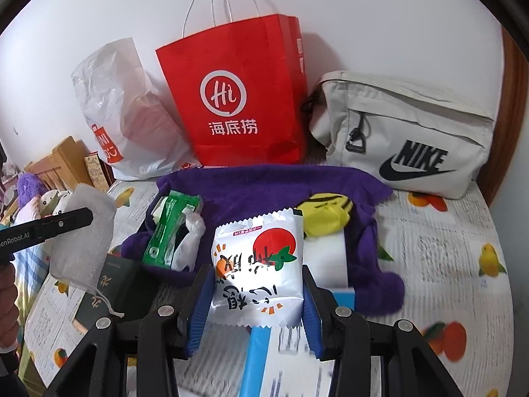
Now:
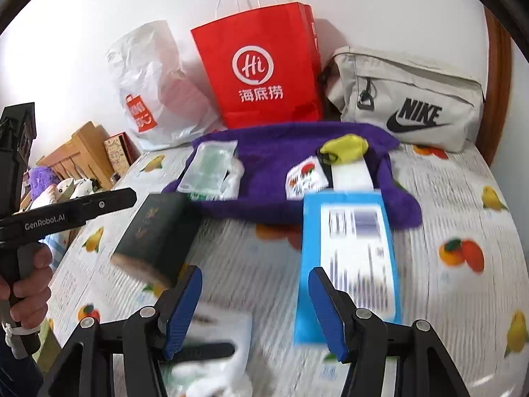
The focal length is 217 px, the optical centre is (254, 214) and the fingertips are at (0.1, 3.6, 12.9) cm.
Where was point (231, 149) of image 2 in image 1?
[193, 202]
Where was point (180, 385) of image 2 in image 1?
out of view
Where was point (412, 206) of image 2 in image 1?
[394, 290]
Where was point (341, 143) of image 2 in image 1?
[315, 215]
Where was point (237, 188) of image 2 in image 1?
[196, 251]
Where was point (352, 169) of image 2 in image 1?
[327, 243]
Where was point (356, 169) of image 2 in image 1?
[333, 244]
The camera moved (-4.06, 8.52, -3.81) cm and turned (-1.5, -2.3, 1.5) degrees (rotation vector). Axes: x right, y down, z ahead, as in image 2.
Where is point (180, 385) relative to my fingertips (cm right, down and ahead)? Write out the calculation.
Match in image 1: out of view, so can't triangulate
Depth by eye ≈ 16.0 cm
Right of the camera ≈ -7.5 cm
Down from the camera ≈ 17.4 cm
Offset = (right, down, depth) − fingertips = (-7.5, 17.4, 16.0) − (0.1, 3.6, 12.9) = (-7.6, 13.8, 3.1) cm
If I closed now, would that point be between the fingertips? no
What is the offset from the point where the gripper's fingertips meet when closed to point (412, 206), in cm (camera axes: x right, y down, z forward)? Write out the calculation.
Match in image 1: (394, 290)
Lens distortion: too large to triangulate
Depth by eye ≈ 22.6 cm
Right of the camera ≈ 20.4 cm
Down from the camera ≈ -1.1 cm
Offset = (right, down, depth) − fingertips = (20.4, -1.1, 22.6) − (0.1, 3.6, 12.9) = (20.3, -4.7, 9.7) cm
If I closed now, would that point be between the fingertips? no
